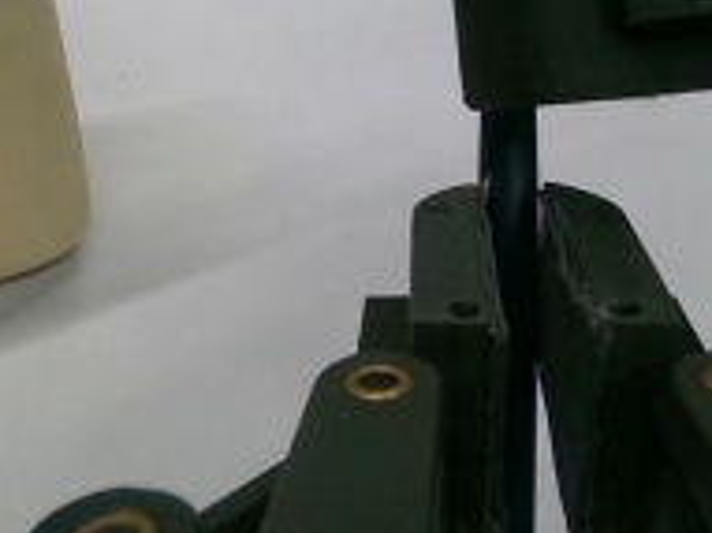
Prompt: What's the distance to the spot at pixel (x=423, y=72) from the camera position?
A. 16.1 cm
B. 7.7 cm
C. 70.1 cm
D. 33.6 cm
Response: D.

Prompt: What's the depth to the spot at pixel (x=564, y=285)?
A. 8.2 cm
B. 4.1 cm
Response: A.

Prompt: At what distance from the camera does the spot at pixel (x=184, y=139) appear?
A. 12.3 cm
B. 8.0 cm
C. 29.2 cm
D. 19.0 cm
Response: C.

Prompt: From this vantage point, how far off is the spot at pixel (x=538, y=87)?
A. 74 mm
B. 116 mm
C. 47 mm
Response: A.

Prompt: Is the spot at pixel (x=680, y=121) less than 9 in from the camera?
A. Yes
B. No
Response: B.

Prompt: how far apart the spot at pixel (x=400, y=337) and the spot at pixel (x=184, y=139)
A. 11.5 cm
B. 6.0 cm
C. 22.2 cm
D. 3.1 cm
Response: C.

